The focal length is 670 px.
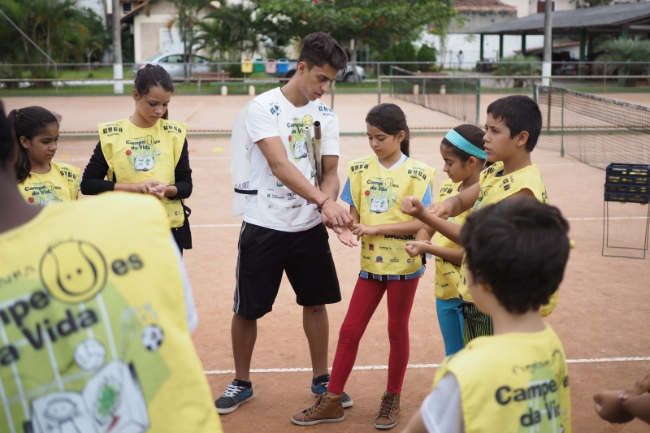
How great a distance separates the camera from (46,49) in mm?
32844

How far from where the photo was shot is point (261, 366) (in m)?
5.14

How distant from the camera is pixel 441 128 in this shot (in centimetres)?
1948

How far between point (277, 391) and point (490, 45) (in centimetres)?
5416

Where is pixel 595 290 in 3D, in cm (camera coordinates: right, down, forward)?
(276, 75, 686)

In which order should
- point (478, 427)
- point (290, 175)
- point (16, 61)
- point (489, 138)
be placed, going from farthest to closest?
point (16, 61), point (290, 175), point (489, 138), point (478, 427)

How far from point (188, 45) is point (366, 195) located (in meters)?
34.2

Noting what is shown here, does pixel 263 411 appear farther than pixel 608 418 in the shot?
Yes

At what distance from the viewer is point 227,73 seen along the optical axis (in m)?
28.4

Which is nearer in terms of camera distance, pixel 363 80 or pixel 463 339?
pixel 463 339

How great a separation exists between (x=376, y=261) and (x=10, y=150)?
2.81m

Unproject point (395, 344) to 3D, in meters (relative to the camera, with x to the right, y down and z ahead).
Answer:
(0.45, 0.82, 4.29)

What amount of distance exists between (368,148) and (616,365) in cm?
1156

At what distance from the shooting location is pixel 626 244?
8.54 metres

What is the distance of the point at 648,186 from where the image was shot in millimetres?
7883

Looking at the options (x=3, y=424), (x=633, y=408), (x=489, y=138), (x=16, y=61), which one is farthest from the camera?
(x=16, y=61)

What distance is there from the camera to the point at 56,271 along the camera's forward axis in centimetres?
157

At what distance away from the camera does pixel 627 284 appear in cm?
702

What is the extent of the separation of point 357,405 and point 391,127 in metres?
1.88

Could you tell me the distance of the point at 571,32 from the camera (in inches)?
1636

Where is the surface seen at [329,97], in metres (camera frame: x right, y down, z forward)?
(0.17, -4.50, 25.31)

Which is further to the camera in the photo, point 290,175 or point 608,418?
point 290,175

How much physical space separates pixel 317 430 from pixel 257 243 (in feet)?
4.05
